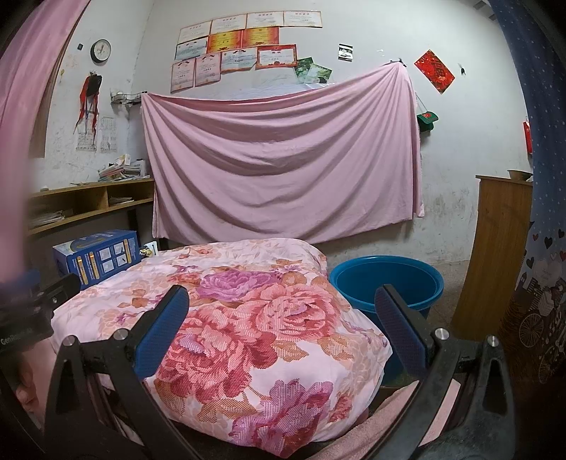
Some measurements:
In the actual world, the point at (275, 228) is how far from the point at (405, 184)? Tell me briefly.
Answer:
Best guess: 0.89 meters.
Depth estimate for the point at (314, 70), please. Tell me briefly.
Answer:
About 1.17 meters.
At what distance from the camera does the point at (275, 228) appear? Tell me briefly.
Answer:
Looks like 1.32 meters.
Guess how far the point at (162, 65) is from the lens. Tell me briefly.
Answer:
Close to 1.20 meters.
